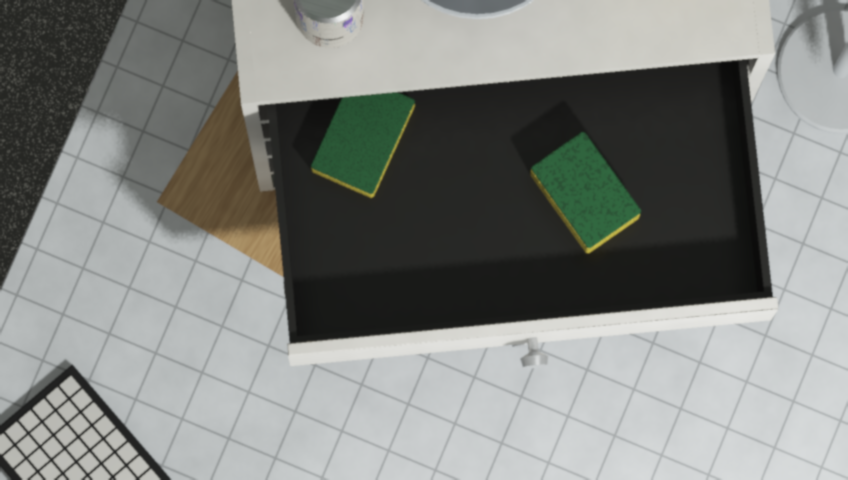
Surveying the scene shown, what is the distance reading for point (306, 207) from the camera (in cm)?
380.5

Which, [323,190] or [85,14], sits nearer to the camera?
[323,190]

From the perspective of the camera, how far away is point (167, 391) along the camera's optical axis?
4.190 metres

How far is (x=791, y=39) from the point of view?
4.239 metres

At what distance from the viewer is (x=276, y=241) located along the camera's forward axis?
165.96 inches

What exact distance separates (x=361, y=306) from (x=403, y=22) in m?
0.283

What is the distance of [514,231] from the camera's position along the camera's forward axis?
3803 mm

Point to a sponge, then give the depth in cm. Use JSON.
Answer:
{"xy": [585, 192], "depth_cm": 377.3}

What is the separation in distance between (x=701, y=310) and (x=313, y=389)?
62.1cm

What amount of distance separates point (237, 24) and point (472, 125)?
0.260m

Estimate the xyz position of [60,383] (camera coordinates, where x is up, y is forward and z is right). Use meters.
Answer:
(-0.154, 4.176, -0.391)

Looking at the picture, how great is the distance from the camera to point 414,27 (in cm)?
373.6

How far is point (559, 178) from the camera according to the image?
3.775m

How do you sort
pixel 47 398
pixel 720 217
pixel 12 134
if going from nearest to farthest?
pixel 720 217
pixel 47 398
pixel 12 134

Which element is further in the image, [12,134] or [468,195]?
[12,134]

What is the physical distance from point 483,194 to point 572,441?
18.47 inches

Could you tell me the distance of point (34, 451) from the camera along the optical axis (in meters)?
4.165

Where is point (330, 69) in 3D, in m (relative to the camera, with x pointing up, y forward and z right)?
(0.164, 3.730, -0.090)
